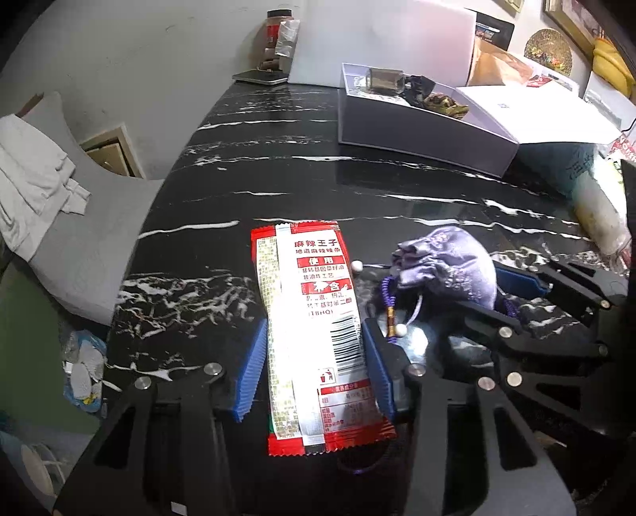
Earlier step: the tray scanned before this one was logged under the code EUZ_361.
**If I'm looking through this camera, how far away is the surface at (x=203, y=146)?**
9.5 inches

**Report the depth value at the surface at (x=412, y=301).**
5.6 inches

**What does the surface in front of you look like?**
It is a black tabletop with white marble-like veins.

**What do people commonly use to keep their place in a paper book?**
A bookmark

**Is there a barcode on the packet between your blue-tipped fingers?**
Yes, there is.

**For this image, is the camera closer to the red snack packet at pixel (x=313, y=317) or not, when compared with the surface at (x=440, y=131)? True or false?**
true

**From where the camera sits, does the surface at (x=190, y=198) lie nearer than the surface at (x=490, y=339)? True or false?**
false

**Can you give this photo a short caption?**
Gripper reaching for a packet on a marbled table

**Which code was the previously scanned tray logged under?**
The previously scanned tray was logged under EUZ_361.

